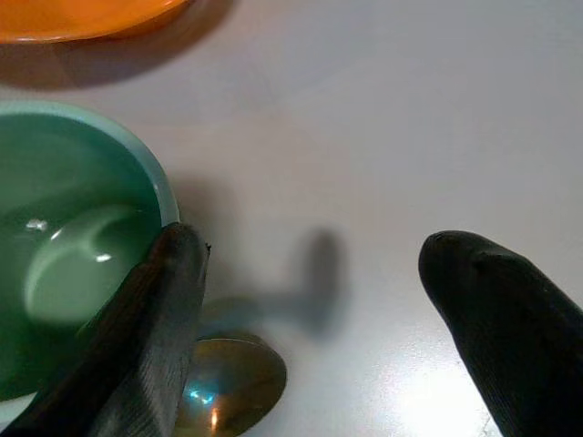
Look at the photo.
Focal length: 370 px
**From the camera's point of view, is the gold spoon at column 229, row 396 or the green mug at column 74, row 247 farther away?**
Looks like the green mug.

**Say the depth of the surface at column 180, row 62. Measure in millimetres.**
Roughly 199mm.

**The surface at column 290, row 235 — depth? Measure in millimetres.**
It's 173mm away.

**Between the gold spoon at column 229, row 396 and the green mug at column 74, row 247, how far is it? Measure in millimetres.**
About 98mm.

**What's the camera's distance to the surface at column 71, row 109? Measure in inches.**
The depth is 4.5in.

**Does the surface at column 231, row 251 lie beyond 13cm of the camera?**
Yes

